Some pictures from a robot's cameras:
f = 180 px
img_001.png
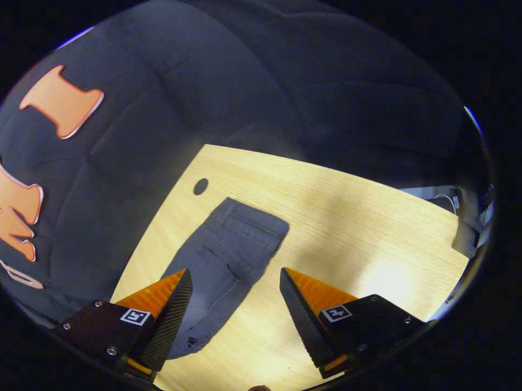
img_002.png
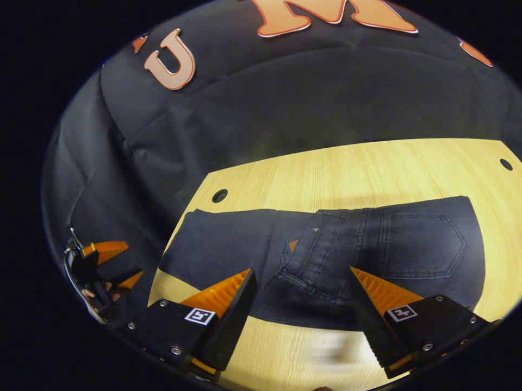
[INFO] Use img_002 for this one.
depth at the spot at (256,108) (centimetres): 41
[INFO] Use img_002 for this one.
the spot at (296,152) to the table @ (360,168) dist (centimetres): 22
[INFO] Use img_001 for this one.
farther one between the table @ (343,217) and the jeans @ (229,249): jeans
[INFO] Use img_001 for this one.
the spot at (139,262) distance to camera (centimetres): 43
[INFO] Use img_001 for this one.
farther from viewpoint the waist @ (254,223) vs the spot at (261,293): waist @ (254,223)
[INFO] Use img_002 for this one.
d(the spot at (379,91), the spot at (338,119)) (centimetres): 14
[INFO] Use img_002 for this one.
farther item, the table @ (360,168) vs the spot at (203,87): spot at (203,87)
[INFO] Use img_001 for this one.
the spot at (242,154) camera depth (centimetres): 43
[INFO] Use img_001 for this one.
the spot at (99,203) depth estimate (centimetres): 33
